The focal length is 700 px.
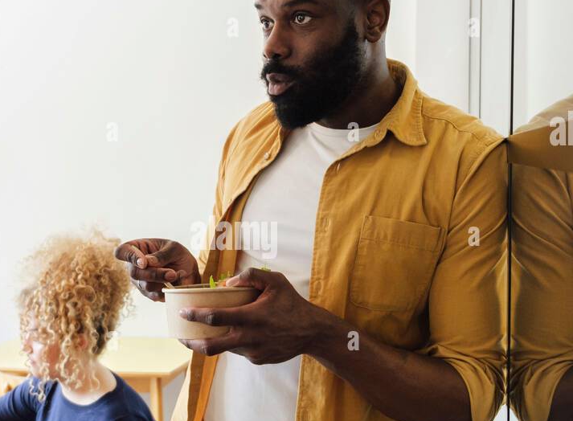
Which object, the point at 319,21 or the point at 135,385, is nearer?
the point at 319,21

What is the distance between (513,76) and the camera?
1203 mm

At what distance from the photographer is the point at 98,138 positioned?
3.54 meters

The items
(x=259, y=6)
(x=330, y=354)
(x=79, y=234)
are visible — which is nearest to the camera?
(x=330, y=354)

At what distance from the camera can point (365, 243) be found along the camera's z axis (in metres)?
0.98

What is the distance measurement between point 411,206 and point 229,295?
308 mm

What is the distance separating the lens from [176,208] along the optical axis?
349 cm

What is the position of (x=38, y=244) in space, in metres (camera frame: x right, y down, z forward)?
(-1.28, 0.17, 3.55)

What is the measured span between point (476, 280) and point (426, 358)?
0.41 feet

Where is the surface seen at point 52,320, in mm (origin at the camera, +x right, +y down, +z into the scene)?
(-572, 267, 1670)

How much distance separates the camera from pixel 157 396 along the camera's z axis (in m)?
2.72

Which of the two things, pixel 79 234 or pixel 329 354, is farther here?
pixel 79 234

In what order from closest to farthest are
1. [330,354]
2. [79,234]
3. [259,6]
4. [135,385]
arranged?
1. [330,354]
2. [259,6]
3. [135,385]
4. [79,234]

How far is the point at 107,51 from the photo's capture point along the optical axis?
11.6ft

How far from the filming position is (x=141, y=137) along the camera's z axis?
3515mm

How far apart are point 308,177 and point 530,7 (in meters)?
0.38

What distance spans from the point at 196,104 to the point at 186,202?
18.8 inches

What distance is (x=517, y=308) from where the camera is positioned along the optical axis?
1044 millimetres

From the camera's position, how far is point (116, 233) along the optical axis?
137 inches

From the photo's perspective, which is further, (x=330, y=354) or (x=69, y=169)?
(x=69, y=169)

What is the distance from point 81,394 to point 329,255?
912 millimetres

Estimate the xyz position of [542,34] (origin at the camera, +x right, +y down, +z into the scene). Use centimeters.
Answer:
(31, -21, 91)

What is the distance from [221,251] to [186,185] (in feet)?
7.90
